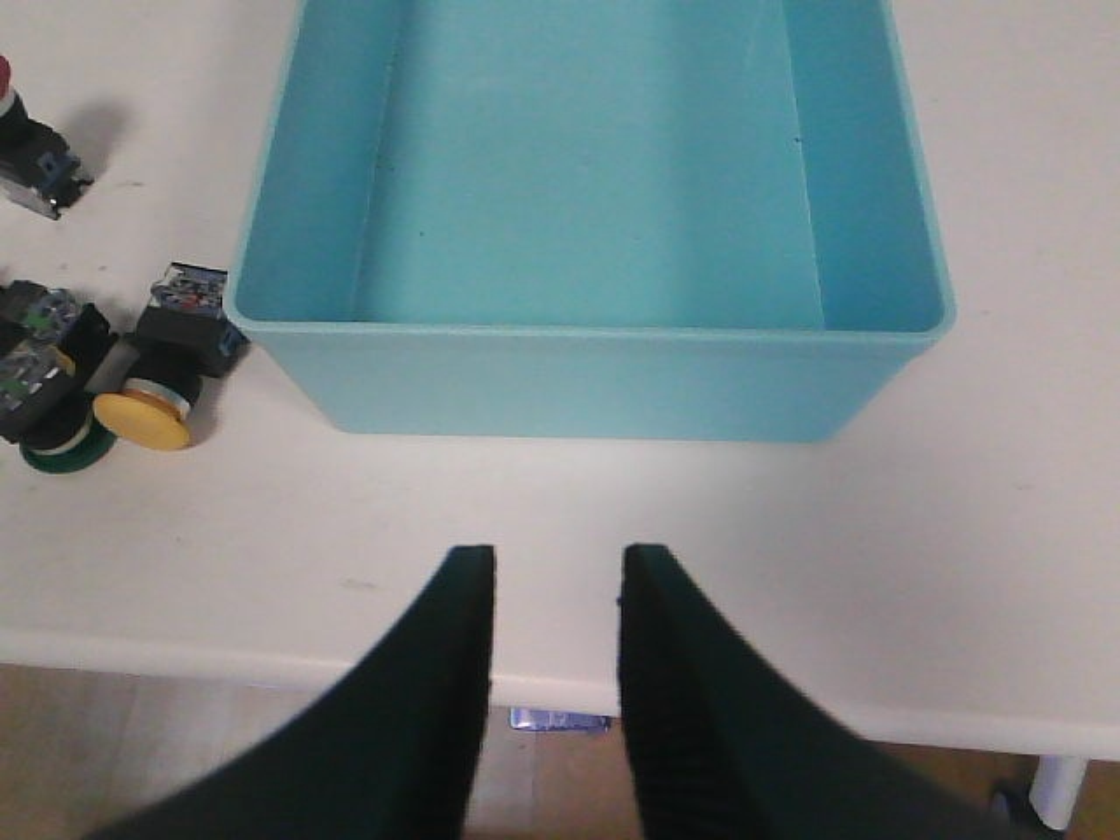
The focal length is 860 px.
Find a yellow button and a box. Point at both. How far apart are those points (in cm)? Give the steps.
Yellow button: at (133, 415), depth ≈ 34.2 cm
Box: at (543, 217), depth ≈ 41.2 cm
Gap across the image ≈ 18.5 cm
Depth gap = 41.2 − 34.2 = 7.0 cm
Total distance = √(gap across the image² + depth gap²) = √(18.5² + 7.0²) = 19.8 cm
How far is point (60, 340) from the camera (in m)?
0.36
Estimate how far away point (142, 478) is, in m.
0.36
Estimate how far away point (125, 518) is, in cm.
35.2
